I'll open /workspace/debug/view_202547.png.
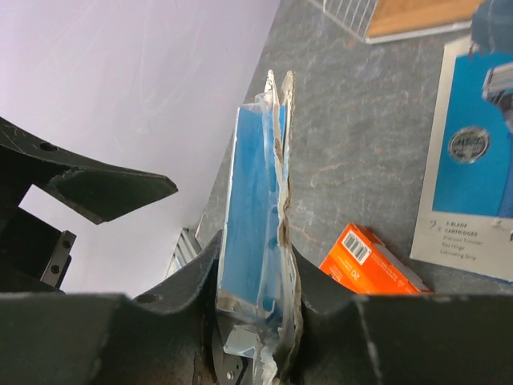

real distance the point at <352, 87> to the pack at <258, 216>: 36cm
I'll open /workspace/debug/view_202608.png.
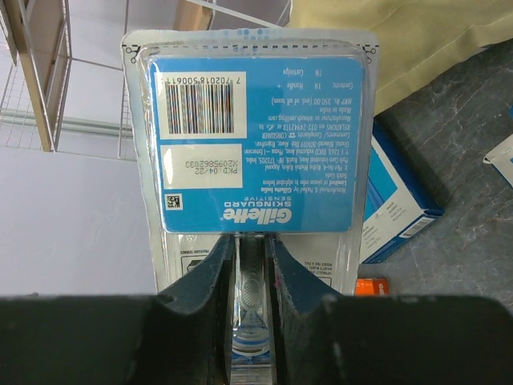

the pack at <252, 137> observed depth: 12cm
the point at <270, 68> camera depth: 11cm
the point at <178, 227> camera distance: 13cm
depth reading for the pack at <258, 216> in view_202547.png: 9cm
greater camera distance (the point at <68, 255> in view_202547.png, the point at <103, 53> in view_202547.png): the point at <103, 53> in view_202547.png
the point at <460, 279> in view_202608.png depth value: 31cm
